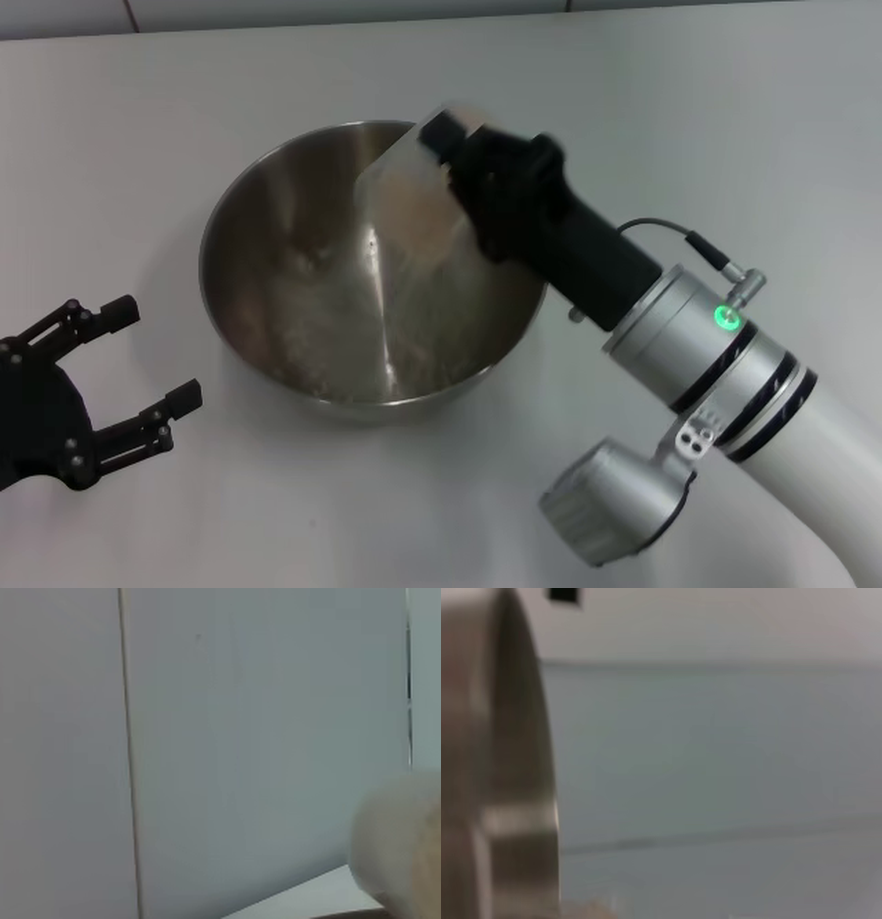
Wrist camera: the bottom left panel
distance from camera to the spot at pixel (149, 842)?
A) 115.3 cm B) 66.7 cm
B) 66.7 cm
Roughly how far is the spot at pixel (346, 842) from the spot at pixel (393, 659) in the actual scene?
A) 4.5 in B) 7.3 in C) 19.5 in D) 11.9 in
B) 7.3 in
